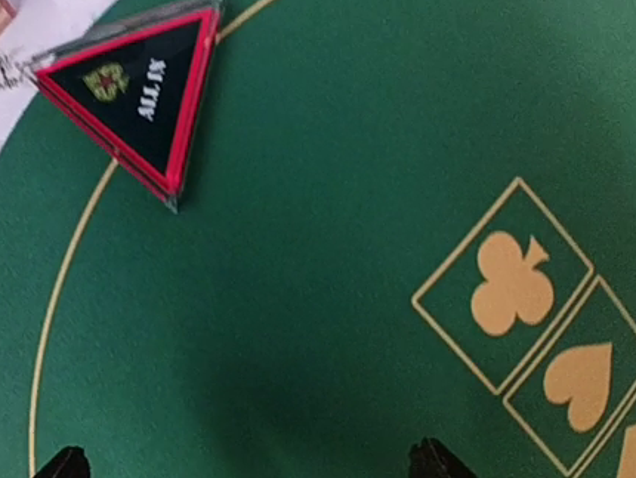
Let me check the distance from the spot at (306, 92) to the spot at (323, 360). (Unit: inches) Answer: about 3.1 inches
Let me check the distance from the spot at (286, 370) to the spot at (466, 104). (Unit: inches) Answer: about 4.0 inches
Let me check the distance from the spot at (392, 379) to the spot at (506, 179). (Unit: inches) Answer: about 2.9 inches
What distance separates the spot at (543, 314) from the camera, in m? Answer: about 0.155 metres
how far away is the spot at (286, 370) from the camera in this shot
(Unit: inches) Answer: about 5.6 inches
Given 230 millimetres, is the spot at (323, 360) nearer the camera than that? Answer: yep
